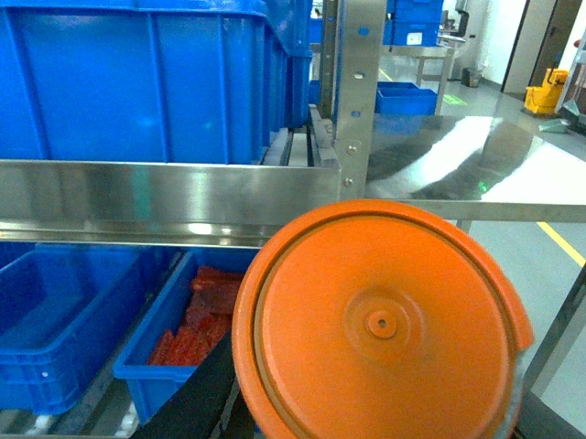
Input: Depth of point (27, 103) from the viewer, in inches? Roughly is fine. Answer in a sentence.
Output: The depth of point (27, 103) is 14 inches.
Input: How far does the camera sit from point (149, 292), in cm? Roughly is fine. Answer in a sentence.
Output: The estimated depth of point (149, 292) from the camera is 111 centimeters.
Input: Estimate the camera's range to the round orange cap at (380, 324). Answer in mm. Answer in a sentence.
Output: Measured from the camera, the round orange cap at (380, 324) is 64 millimeters away.
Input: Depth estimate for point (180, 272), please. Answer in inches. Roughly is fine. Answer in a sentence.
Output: Relative to the camera, point (180, 272) sits at a depth of 38 inches.
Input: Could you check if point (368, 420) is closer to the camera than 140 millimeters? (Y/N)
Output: Y
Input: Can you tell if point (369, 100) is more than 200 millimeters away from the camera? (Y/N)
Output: Y
